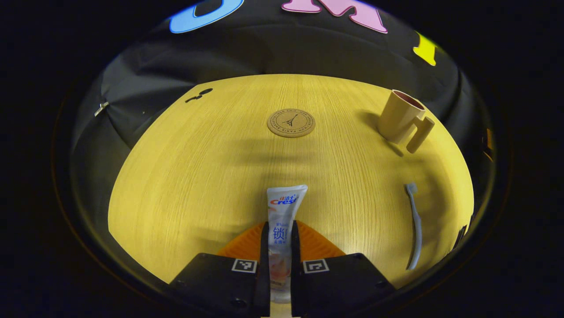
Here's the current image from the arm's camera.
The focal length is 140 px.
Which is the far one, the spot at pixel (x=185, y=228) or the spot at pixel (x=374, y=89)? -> spot at pixel (x=374, y=89)
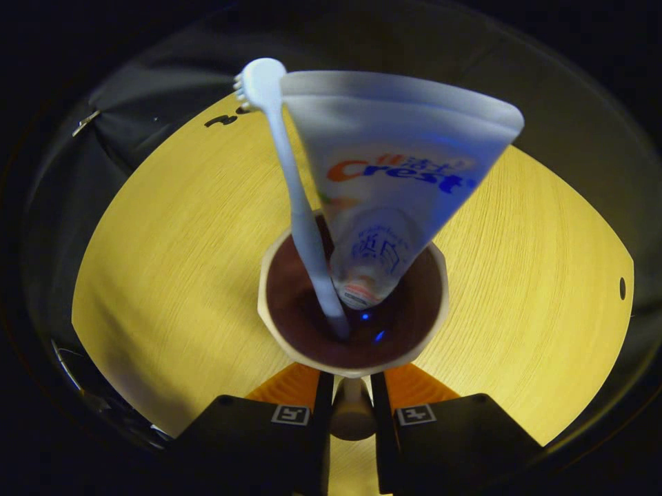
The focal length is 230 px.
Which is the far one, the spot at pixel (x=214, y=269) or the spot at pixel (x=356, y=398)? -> spot at pixel (x=214, y=269)
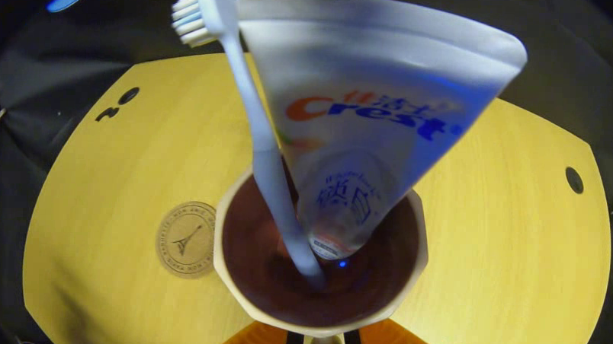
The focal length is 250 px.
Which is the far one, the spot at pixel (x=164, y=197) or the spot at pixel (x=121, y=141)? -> spot at pixel (x=121, y=141)
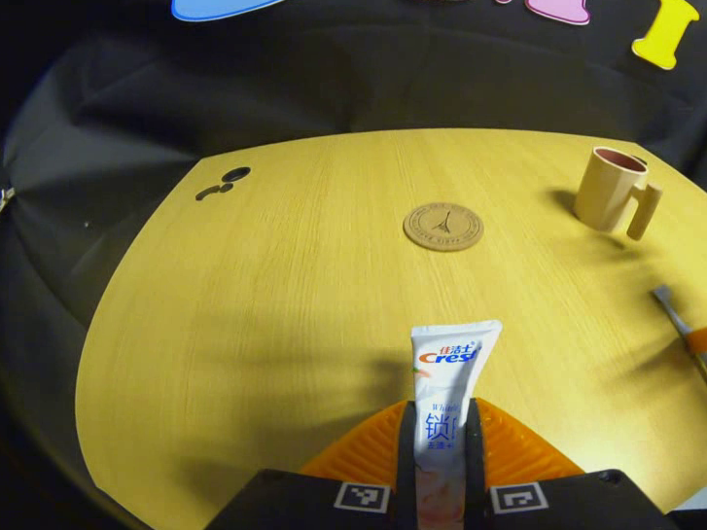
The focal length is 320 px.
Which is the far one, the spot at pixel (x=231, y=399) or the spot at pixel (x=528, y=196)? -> spot at pixel (x=528, y=196)
